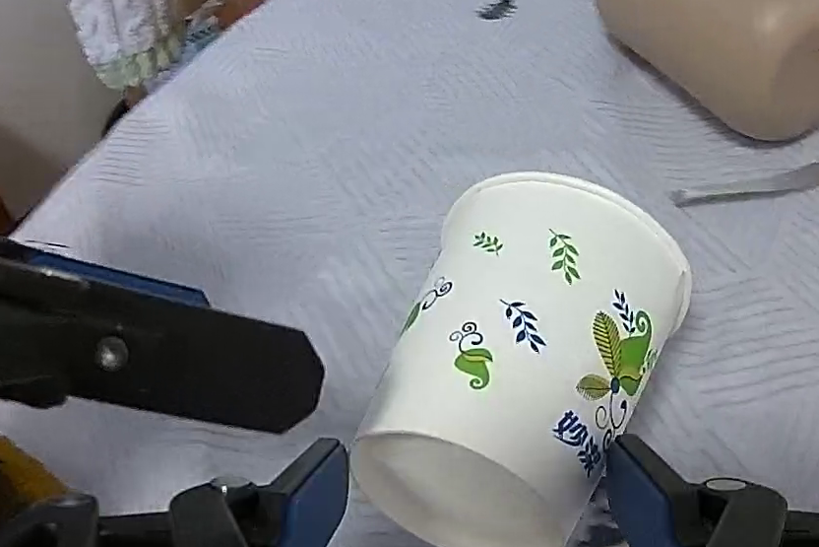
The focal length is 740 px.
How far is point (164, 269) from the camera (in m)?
0.28
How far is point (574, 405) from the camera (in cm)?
14.2
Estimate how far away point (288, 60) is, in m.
0.38
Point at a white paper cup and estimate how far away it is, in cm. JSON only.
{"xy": [526, 356], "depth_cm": 14.2}
